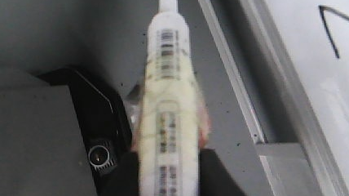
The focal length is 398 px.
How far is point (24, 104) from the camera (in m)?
0.765
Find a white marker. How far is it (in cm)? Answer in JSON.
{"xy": [167, 73], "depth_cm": 11.7}
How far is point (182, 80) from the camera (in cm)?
11.6
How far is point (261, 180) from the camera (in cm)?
107.9
